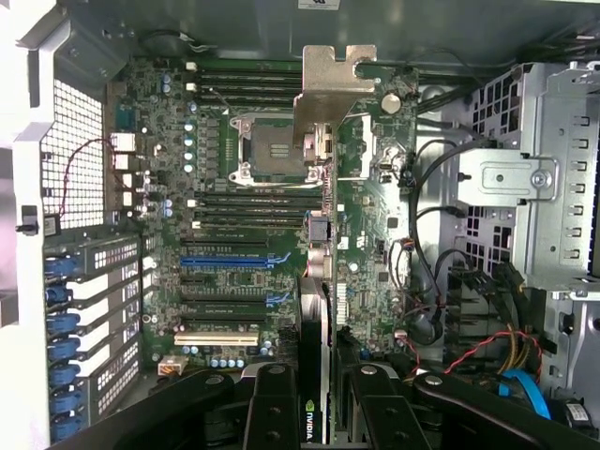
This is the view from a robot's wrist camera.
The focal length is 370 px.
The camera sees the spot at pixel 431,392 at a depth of 97 millimeters.
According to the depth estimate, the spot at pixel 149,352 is 391 millimeters from the camera.
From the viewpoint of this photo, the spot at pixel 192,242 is 382 millimeters away.
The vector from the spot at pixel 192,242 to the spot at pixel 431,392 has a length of 321 millimeters.
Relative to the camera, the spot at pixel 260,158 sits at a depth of 378 millimeters.
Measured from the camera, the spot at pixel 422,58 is 360 millimeters away.
